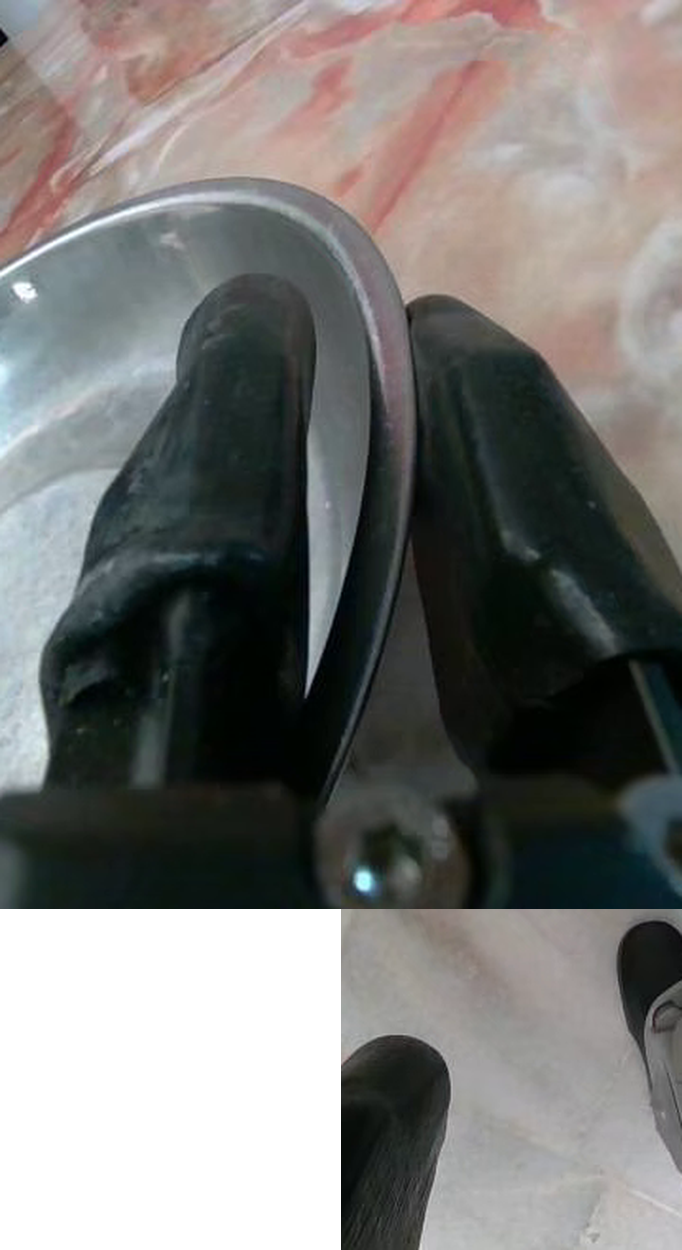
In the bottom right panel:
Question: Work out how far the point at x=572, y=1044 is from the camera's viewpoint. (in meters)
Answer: Depth: 0.563 meters.

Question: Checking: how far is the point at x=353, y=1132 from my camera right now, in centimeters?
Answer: Estimated at 7.5 centimeters.

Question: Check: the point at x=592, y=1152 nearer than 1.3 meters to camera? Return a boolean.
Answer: True

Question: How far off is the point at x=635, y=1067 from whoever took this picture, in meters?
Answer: Its depth is about 0.561 meters.

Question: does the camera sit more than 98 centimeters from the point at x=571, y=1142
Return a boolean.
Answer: False

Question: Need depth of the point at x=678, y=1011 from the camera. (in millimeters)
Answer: Close to 300 millimeters.

